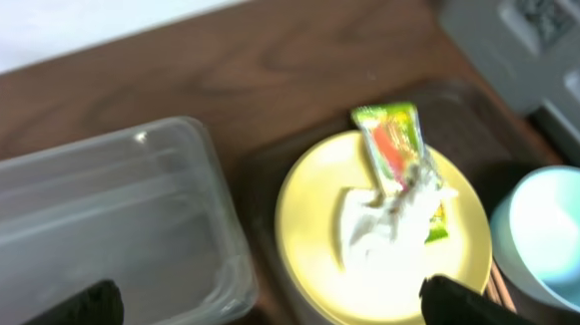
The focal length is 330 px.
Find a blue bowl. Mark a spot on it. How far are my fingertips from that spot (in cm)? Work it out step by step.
Where the fingertips would meet: pixel (265, 294), depth ≈ 9.5 cm
Blue bowl: pixel (538, 219), depth ≈ 30.4 cm
Ahead = object depth - fingertip depth = 30.4 - 9.5 = 20.9 cm
Right of the fingertips ≈ 25.7 cm
Down from the fingertips ≈ 0.4 cm
Straight-line distance = √(ahead² + right² + down²) = √(20.9² + 25.7² + 0.4²) = 33.1 cm
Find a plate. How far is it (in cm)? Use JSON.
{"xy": [369, 305], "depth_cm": 27.3}
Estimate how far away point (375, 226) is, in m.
0.27
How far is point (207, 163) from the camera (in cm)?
31.8
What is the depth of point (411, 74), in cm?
37.4
